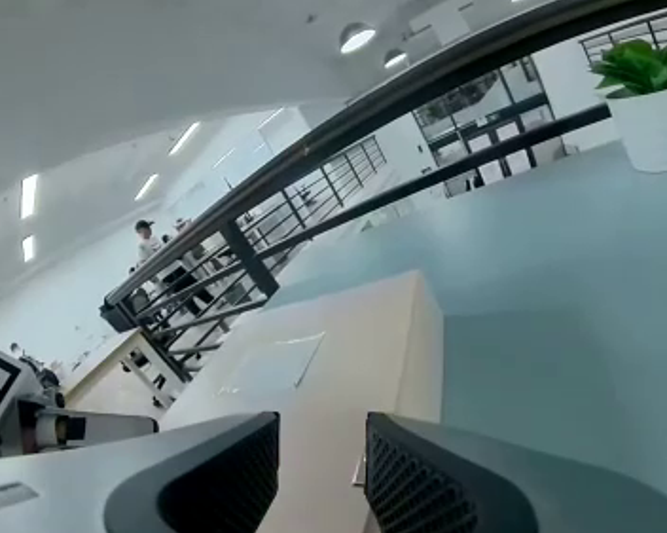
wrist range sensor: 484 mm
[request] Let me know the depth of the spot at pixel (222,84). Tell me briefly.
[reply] Looks like 3138 mm.
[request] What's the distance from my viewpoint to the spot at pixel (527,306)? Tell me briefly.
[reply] 214 mm from the camera.
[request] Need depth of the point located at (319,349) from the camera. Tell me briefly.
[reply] Roughly 216 mm from the viewpoint.
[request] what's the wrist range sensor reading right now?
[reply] the wrist range sensor reads 484 mm.
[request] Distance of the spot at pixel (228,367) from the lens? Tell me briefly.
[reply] 271 mm from the camera.
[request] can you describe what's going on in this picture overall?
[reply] it's a tilted view of a bright indoor space with white walls and ceiling lights, seen past two dark gripper fingers. a pale box-like object sits on a light blue-grey surface in front, with a dark railing behind it. a few people are in the background on the left, and there's a green plant in a white pot at the upper right.
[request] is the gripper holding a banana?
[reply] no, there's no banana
